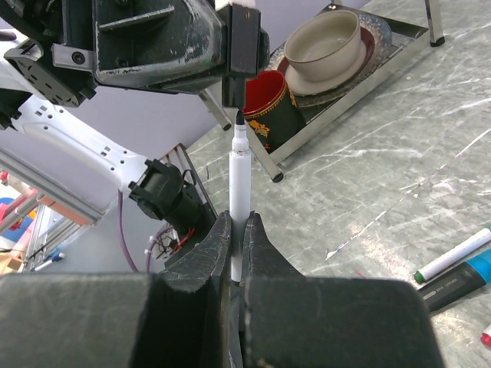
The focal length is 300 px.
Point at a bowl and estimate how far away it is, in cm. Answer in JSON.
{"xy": [331, 42], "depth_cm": 61.2}
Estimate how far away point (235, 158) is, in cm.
12.2
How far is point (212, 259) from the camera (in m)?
0.088
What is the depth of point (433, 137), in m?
0.441
